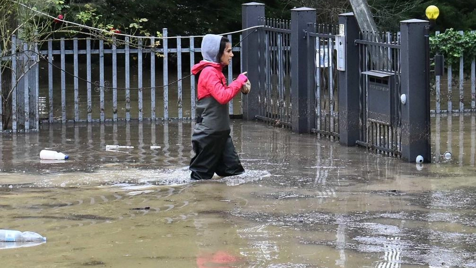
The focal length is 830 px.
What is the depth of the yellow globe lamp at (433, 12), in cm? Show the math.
Endpoints: (432, 5), (432, 20)
True span ≈ 27.0 cm
Span in the image = 20 - 5 = 15 px
Depth = focal length · true span / span in the image = 830 · 27.0 / 15 = 1494.0 cm
